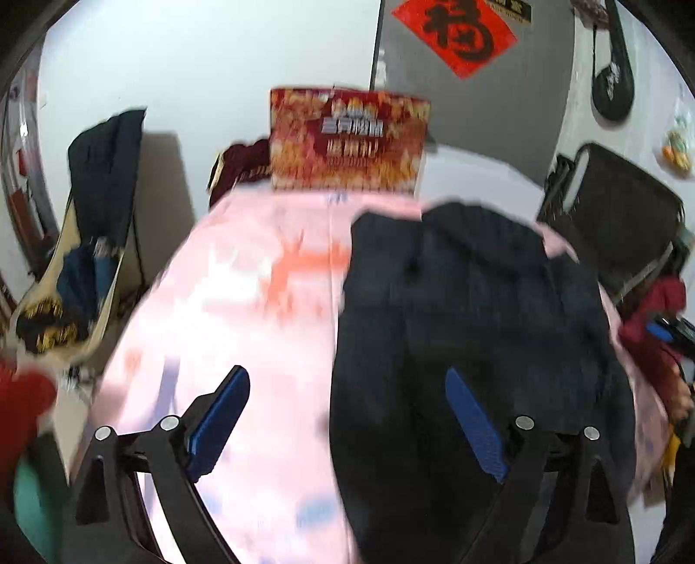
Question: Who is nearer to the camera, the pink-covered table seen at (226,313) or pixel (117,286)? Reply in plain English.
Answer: The pink-covered table seen at (226,313), it seems.

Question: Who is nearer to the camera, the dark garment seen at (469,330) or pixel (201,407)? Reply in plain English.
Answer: Pixel (201,407), it seems.

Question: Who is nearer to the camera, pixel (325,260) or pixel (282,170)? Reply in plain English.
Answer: Pixel (325,260), it seems.

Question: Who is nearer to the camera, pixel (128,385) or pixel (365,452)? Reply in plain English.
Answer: Pixel (365,452), it seems.

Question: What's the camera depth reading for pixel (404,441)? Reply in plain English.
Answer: 21 centimeters or so.

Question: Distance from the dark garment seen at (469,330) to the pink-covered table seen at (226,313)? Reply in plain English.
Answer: About 32 centimeters, straight-line.

